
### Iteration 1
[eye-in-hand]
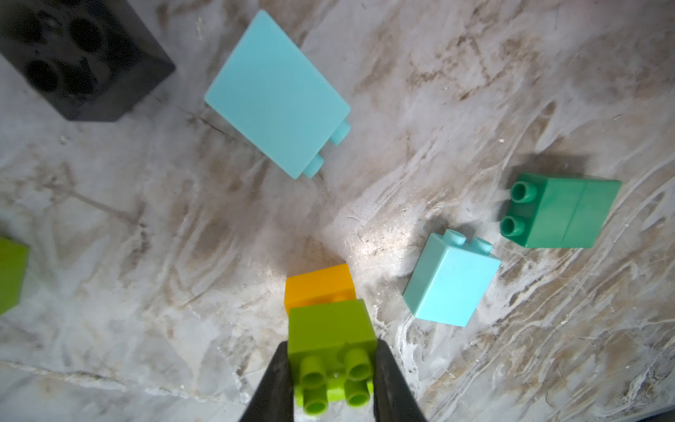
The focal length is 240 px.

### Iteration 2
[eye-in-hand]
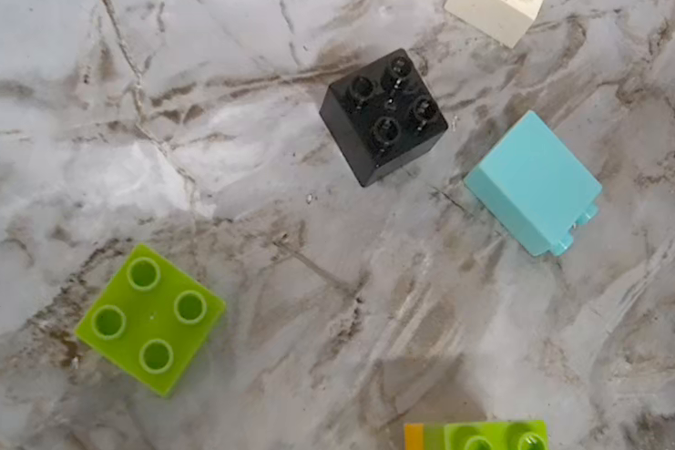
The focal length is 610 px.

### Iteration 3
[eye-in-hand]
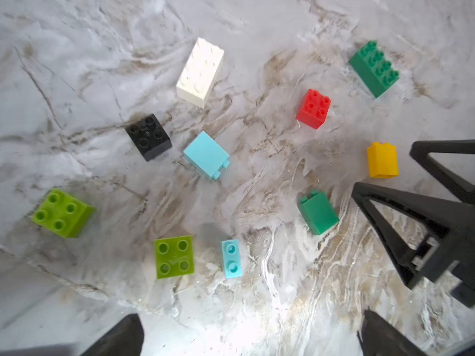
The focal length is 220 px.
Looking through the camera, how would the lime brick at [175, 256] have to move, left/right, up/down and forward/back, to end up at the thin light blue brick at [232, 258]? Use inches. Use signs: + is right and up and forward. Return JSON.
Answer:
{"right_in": 1.9, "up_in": -0.2, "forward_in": 0.4}
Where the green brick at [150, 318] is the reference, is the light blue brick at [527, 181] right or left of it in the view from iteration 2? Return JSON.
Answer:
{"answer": "right"}
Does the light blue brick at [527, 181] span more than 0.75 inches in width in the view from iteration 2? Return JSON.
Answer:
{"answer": true}
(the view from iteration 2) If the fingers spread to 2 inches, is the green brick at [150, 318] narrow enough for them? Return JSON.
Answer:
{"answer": true}
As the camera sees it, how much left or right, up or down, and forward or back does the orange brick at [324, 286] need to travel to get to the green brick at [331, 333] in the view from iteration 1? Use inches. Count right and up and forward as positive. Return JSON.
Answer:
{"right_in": 0.1, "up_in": -0.4, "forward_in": -0.9}
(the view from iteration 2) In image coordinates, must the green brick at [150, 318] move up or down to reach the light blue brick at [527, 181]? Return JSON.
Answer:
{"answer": "up"}
